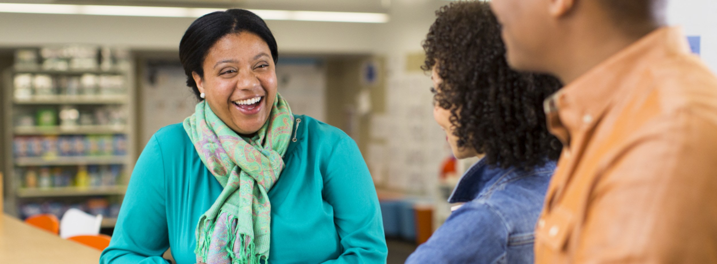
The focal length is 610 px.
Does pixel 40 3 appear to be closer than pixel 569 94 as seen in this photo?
No

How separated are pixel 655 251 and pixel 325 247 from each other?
112cm

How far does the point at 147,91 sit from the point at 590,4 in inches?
338

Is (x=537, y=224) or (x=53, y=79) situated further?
(x=53, y=79)

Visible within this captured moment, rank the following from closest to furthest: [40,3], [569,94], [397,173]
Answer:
1. [569,94]
2. [40,3]
3. [397,173]

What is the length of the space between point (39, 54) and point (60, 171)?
1.40 meters

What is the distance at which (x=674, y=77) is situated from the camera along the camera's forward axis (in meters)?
0.61

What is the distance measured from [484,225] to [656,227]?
38 cm

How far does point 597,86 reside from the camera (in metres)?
0.67

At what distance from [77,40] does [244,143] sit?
644cm

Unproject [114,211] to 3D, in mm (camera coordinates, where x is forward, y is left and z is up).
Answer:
(7488, 2987, -969)

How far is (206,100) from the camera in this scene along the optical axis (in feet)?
5.81

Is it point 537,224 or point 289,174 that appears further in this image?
point 289,174

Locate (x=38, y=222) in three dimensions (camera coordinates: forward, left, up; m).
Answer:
(3.22, 1.68, -0.47)

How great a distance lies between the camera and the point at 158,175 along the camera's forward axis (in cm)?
163

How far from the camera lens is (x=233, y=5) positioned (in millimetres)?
7238

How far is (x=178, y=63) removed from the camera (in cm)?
866

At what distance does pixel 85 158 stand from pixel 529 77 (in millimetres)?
7181

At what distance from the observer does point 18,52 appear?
705cm

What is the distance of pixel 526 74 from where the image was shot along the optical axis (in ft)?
3.23

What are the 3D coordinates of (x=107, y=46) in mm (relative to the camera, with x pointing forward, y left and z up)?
(7363, 3013, 1032)

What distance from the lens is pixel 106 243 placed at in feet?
8.16

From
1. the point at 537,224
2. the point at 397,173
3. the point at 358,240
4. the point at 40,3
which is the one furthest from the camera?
the point at 397,173
